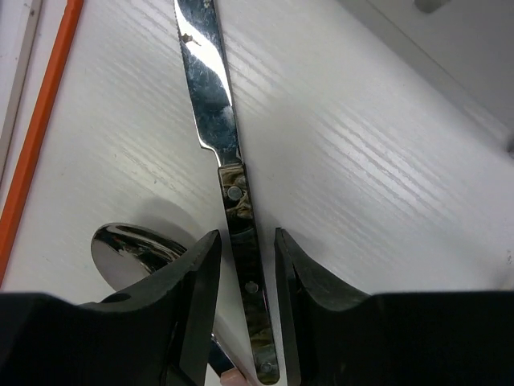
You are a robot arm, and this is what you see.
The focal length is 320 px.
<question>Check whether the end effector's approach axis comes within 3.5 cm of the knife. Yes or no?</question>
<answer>no</answer>
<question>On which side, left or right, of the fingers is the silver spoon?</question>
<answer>left</answer>
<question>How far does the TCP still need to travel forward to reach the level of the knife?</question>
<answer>4.5 cm</answer>
